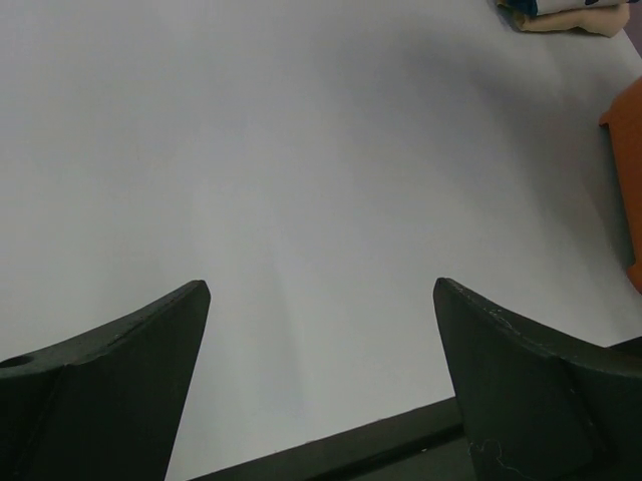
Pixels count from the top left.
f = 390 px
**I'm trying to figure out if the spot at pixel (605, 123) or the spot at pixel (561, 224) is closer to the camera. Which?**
The spot at pixel (561, 224) sits closer.

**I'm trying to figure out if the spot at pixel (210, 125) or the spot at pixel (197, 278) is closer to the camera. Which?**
The spot at pixel (197, 278) sits closer.

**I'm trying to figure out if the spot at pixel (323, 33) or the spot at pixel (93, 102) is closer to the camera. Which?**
The spot at pixel (93, 102) sits closer.

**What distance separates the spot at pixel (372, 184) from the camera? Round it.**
Around 45 centimetres.

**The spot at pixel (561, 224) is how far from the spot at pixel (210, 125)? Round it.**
45 centimetres

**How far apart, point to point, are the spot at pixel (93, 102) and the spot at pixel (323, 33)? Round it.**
That's roughly 30 centimetres.

